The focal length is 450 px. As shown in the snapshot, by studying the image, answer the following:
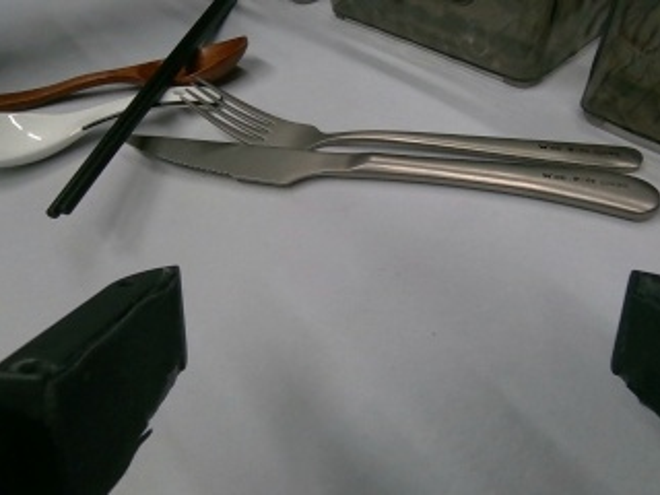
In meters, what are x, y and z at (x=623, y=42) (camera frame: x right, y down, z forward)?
(0.107, -0.075, 0.157)

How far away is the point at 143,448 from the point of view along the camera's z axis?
0.13 metres

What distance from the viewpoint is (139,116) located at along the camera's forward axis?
21.1 cm

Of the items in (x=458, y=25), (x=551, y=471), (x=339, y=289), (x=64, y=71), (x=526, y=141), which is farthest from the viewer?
(x=64, y=71)

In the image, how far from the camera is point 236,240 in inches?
6.85

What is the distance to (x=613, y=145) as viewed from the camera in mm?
171

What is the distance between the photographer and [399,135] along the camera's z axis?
0.19 meters

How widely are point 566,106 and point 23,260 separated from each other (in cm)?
23.8

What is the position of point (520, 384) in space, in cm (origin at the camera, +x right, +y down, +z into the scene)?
(5.2, 3.8, 12.0)

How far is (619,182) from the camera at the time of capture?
0.502 ft

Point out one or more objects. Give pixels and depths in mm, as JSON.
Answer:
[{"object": "steel fork", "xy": [411, 137], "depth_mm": 188}, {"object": "steel knife", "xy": [401, 172], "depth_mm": 176}]

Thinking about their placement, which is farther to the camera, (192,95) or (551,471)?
(192,95)

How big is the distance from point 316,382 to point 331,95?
151 millimetres

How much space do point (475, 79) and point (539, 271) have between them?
11.7cm

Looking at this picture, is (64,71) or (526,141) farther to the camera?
(64,71)

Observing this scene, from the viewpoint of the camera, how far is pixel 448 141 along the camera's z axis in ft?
0.60

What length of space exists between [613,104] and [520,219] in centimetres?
6.7

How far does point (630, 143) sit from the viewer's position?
17.1cm
